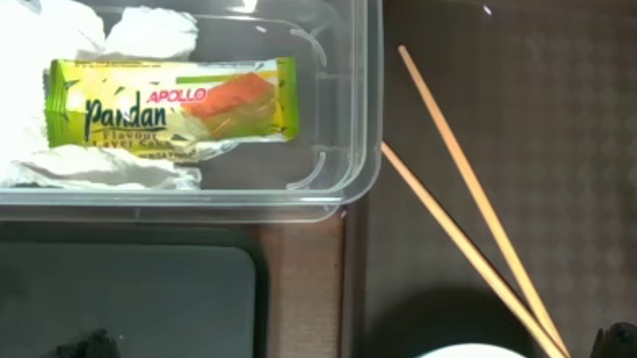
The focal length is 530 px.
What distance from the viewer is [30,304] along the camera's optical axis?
30.8 cm

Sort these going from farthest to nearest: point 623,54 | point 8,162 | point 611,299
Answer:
point 623,54 > point 611,299 > point 8,162

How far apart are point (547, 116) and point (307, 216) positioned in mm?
171

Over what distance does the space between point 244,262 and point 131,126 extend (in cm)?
9.9

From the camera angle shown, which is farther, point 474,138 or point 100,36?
point 474,138

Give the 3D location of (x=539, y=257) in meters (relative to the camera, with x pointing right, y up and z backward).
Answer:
(0.140, -0.049, -0.327)

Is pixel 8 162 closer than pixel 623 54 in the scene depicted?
Yes

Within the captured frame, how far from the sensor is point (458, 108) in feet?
1.11

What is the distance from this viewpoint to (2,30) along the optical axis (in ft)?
0.91

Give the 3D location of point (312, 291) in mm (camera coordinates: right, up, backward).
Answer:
(-3, -67, -317)

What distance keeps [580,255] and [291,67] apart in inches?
8.52

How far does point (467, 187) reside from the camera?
0.33m

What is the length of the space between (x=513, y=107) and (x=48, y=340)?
12.28 inches

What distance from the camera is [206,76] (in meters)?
0.30

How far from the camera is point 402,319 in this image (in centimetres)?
31.7

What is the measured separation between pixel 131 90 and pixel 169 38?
0.122 feet

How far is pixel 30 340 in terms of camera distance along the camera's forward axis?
305mm

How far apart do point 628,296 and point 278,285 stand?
0.727 feet

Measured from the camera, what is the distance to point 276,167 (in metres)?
0.32

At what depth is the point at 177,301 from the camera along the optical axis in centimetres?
31.2

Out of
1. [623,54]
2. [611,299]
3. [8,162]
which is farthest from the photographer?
[623,54]

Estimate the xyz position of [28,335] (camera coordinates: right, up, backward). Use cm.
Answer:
(-16.1, -8.7, -30.6)

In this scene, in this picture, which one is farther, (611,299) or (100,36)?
(611,299)
